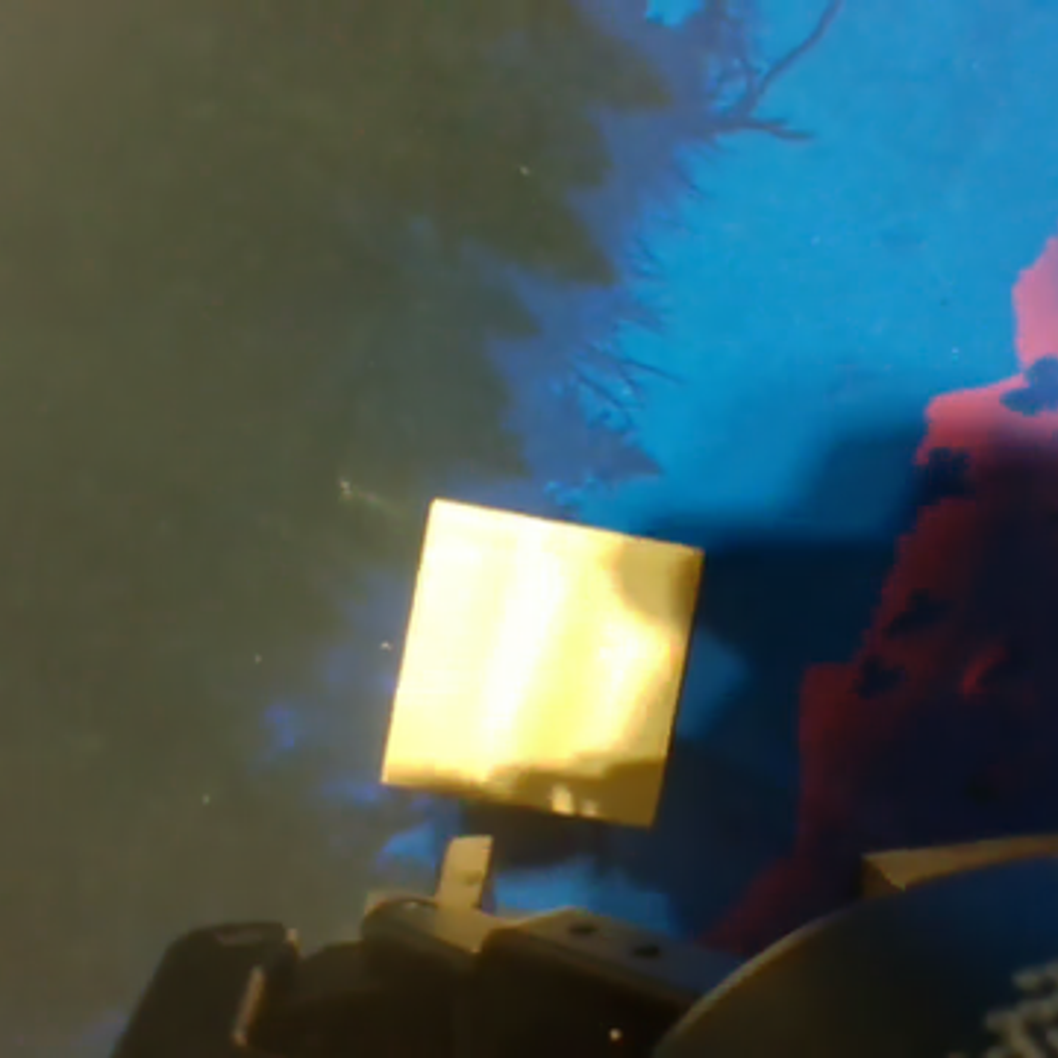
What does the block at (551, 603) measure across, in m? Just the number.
0.058
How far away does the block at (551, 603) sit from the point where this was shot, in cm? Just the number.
27.8
